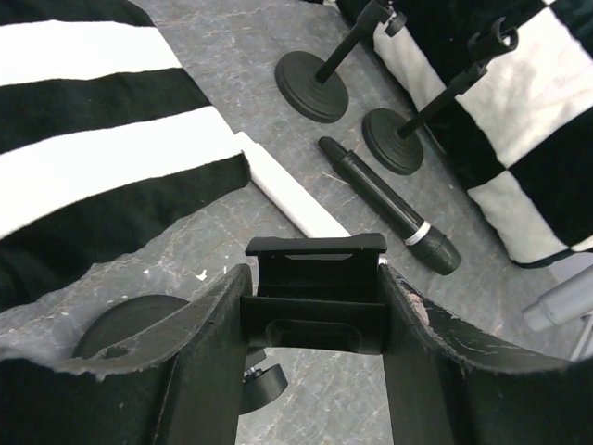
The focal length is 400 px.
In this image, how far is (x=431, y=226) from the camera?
1.617 ft

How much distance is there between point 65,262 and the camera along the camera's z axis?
0.282 metres

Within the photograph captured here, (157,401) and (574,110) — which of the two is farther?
(574,110)

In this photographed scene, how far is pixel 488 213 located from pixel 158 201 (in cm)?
50.4

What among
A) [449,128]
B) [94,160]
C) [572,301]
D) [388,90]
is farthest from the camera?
[388,90]

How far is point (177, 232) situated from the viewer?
360 mm

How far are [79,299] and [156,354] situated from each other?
26.2 cm

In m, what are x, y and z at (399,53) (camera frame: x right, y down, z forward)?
(0.160, -0.261, 0.608)

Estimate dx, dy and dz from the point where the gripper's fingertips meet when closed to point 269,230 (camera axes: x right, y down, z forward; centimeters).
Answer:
(-3.4, -1.1, 26.4)

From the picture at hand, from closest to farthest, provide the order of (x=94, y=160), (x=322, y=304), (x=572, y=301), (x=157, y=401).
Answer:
(x=157, y=401) < (x=322, y=304) < (x=94, y=160) < (x=572, y=301)

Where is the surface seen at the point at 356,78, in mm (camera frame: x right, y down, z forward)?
(95, -227, 627)

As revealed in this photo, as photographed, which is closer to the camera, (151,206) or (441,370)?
(441,370)

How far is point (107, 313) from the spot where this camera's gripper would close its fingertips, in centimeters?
21.0

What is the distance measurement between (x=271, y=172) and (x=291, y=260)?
0.277m

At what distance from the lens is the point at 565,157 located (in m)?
0.506

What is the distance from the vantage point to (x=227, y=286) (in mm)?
120

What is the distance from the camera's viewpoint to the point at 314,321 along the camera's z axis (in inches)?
4.79

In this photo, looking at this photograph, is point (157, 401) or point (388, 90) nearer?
point (157, 401)

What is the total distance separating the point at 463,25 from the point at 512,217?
0.925 feet

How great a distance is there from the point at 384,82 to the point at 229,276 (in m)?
0.618

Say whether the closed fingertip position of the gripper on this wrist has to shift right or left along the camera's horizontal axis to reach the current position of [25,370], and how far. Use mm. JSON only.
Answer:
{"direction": "left", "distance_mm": 32}

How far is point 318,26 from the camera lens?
63.5cm

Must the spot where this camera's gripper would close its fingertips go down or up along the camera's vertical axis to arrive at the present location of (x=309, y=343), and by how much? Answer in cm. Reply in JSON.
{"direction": "down", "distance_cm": 1.8}

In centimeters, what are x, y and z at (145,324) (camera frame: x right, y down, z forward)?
(-11.1, 7.5, 30.1)

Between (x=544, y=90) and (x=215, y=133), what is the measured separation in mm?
421

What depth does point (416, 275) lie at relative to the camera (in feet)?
1.641

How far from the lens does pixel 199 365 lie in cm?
7.9
